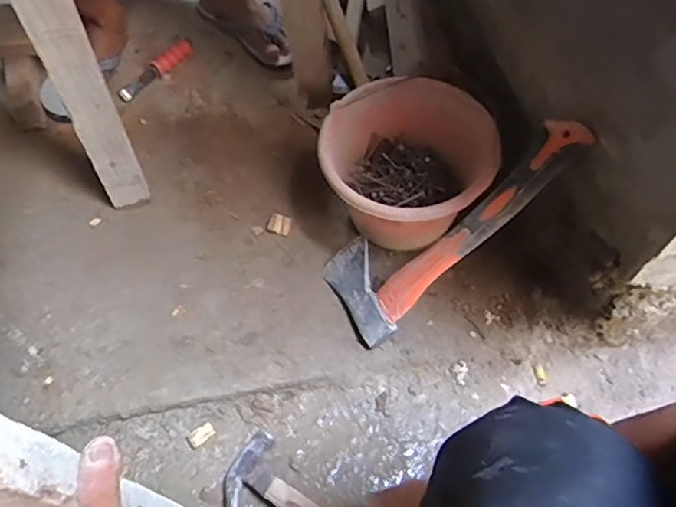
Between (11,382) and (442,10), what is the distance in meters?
0.897

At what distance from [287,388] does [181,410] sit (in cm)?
14.1

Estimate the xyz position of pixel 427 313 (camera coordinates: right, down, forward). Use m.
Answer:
(0.127, 0.086, 0.808)

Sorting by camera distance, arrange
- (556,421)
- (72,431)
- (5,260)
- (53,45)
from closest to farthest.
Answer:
(556,421), (53,45), (72,431), (5,260)

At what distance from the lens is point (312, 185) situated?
0.911 m

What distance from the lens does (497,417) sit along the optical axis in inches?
13.41

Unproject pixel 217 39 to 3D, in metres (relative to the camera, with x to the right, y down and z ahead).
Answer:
(-0.234, -0.415, 1.099)

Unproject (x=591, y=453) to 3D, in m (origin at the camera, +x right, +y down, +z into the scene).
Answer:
(0.133, 0.105, 0.298)

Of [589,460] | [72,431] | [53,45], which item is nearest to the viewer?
[589,460]

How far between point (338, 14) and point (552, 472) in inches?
36.47

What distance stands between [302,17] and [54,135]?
1.637 ft

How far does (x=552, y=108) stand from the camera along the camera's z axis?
0.667 metres

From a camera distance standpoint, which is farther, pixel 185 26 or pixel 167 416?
pixel 185 26

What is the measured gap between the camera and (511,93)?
768 mm

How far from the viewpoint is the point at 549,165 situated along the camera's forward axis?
0.605 metres

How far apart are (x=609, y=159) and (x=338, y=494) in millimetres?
492

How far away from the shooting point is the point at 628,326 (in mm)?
716

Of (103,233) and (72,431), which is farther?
(103,233)

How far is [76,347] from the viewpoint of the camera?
2.480 feet

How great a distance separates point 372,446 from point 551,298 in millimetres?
309

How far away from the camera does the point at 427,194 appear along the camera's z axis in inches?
31.96

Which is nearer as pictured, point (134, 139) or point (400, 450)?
point (400, 450)

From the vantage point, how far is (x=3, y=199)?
2.927ft
